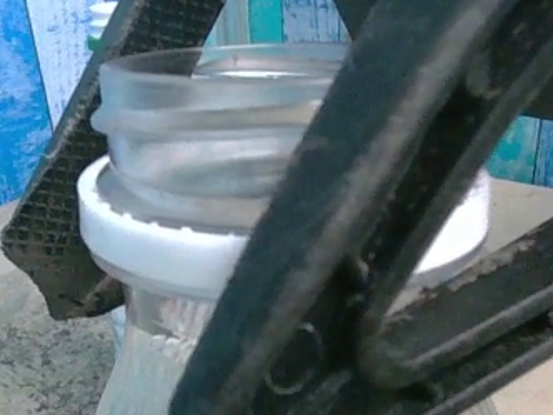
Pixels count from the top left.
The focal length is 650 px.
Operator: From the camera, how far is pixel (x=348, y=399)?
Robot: It's roughly 4.9 centimeters from the lens.
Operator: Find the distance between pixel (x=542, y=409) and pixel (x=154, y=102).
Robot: About 33.0 centimeters, straight-line.
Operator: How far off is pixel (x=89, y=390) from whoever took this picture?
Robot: It's roughly 35.9 centimeters from the lens.
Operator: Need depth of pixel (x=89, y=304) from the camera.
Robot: Its depth is about 7.8 centimeters.
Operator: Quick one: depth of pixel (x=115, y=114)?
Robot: Approximately 6.3 centimeters.
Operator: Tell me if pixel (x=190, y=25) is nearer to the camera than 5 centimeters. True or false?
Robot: false
